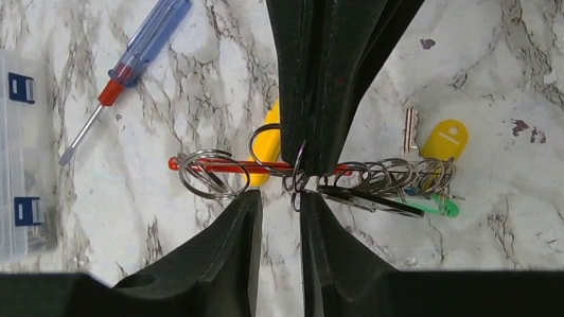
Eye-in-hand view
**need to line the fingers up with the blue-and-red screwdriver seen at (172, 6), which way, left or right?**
Left

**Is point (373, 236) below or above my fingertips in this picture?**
Below

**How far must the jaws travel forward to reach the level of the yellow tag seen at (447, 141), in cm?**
9.3 cm

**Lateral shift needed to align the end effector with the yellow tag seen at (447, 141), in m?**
0.102 m to the right

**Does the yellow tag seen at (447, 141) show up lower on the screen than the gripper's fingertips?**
No

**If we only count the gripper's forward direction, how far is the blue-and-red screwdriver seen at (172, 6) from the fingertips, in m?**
0.241 m

